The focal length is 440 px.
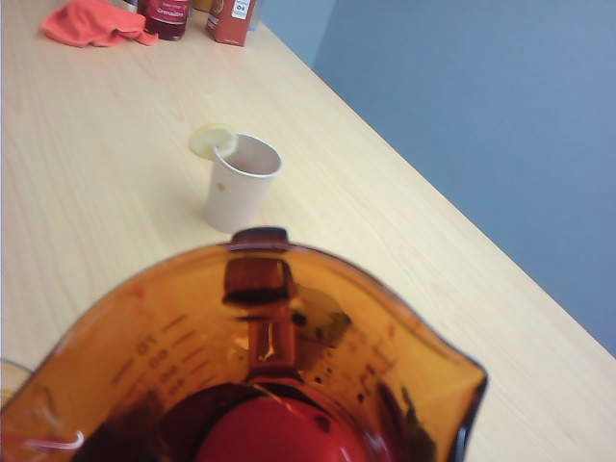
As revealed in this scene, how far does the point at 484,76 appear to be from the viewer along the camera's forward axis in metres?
1.693

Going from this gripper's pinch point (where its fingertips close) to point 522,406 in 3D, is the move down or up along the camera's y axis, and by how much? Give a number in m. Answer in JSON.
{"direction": "down", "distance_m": 0.148}

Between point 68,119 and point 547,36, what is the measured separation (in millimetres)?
1548

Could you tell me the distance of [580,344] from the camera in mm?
576

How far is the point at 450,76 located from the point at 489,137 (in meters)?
0.317

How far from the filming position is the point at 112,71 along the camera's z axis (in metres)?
0.660

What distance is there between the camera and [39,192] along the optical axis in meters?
0.441

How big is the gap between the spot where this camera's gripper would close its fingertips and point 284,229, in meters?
0.438

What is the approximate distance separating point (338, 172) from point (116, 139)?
0.314m

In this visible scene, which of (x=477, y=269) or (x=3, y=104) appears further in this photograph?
(x=477, y=269)

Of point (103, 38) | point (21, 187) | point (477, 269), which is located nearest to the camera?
point (21, 187)

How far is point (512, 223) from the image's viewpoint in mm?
1664

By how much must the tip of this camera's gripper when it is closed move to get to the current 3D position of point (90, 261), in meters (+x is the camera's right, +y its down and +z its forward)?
(-0.195, -0.008, 0.307)

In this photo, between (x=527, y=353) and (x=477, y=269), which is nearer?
(x=527, y=353)

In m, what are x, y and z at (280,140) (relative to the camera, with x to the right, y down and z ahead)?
(-0.052, -0.141, 0.690)

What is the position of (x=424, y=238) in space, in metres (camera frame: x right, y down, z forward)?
(0.160, 0.012, 0.630)

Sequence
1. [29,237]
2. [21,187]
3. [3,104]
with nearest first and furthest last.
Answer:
[29,237] → [21,187] → [3,104]

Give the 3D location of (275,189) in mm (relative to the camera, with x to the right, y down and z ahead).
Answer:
(-51, -55, 589)

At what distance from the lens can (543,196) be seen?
1562 mm

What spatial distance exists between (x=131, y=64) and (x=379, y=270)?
1.677 feet

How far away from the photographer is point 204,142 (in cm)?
43.8

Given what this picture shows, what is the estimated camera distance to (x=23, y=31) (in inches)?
25.95

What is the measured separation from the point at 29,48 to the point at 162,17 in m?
0.233

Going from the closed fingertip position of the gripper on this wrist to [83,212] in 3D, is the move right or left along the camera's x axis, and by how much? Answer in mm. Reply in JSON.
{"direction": "left", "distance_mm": 222}

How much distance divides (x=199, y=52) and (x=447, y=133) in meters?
1.291

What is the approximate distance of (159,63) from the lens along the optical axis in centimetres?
73.4

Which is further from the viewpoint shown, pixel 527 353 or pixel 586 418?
pixel 527 353
